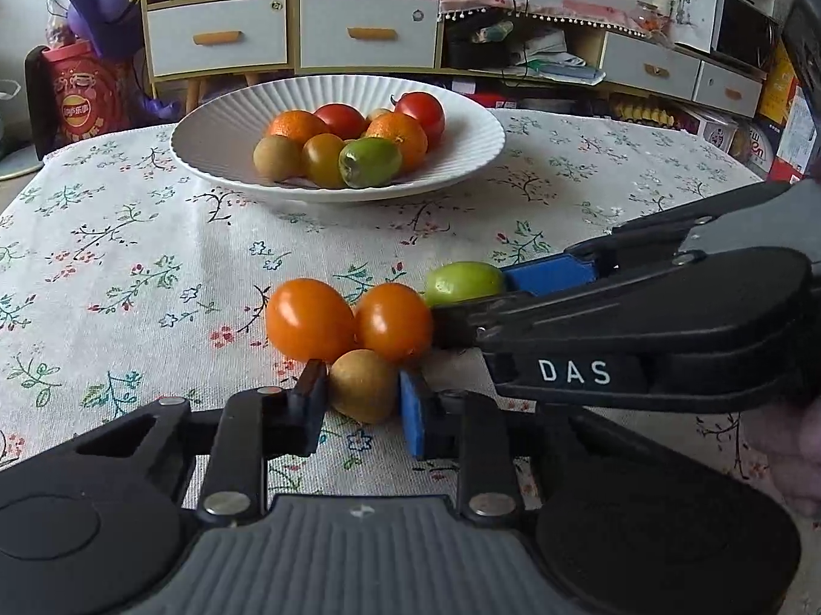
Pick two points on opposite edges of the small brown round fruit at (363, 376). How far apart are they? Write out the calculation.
Physical size ≈ 2.5 cm
Edges: (362, 423), (365, 348)
Apparent size = √((365 - 362)² + (423 - 348)²) = 75 px
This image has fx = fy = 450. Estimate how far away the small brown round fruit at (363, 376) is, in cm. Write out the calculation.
Distance from the camera = focal length · physical size / apparent size = 450 · 2.5 / 75 = 15.0 cm
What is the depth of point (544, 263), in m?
0.170
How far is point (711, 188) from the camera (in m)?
0.326
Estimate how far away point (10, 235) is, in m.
0.241
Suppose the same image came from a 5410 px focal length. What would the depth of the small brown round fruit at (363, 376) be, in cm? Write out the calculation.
Distance from the camera = focal length · physical size / apparent size = 5410 · 2.5 / 75 = 180.3 cm
